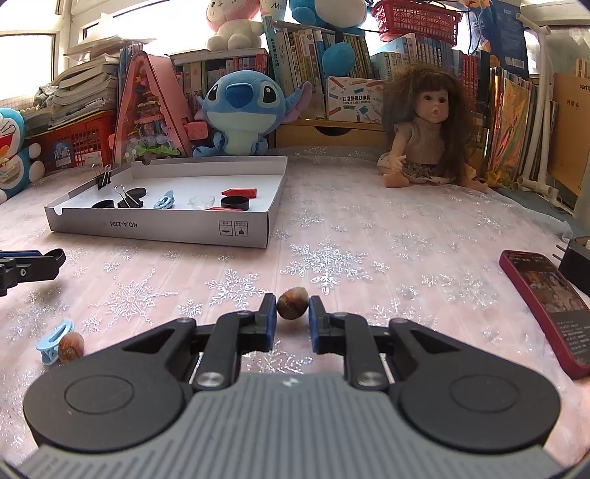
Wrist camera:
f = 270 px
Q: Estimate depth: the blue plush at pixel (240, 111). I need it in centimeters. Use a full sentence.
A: In camera coordinates, the blue plush at pixel (240, 111) has a depth of 41.2 centimeters.
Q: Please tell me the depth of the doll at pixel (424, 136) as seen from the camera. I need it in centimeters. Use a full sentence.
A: In camera coordinates, the doll at pixel (424, 136) has a depth of 42.9 centimeters.
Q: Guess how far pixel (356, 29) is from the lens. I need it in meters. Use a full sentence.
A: Looking through the camera, pixel (356, 29) is about 0.517 meters away.
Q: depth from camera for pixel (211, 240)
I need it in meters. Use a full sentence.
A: The range from the camera to pixel (211, 240) is 0.244 meters.
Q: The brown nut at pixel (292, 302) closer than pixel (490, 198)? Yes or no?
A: yes
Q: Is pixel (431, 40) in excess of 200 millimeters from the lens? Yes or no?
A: yes
